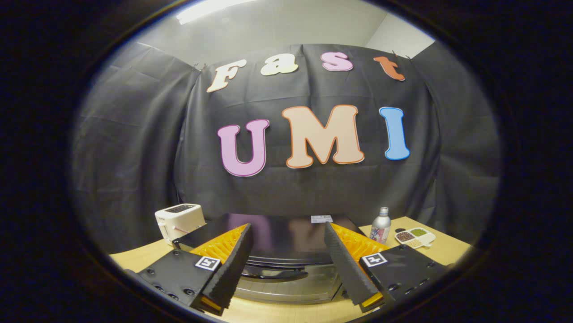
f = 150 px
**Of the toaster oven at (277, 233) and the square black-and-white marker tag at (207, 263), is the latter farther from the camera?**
Nope

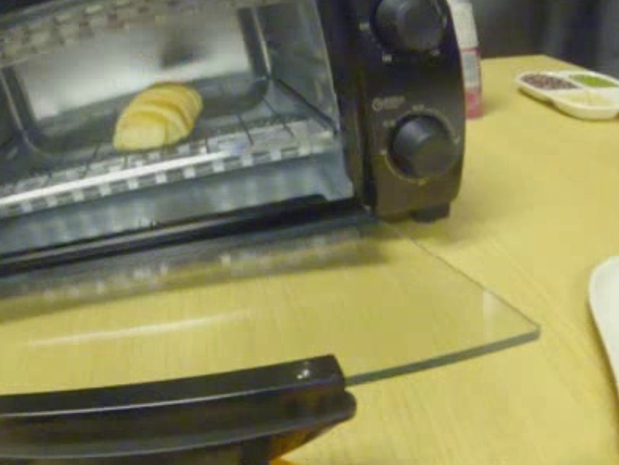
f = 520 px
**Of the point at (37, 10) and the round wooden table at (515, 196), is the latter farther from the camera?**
Yep

